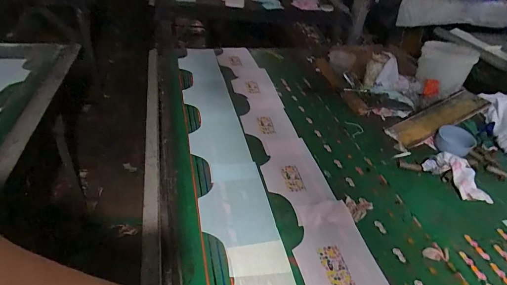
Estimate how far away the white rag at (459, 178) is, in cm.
89.9
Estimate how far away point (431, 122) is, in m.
1.071
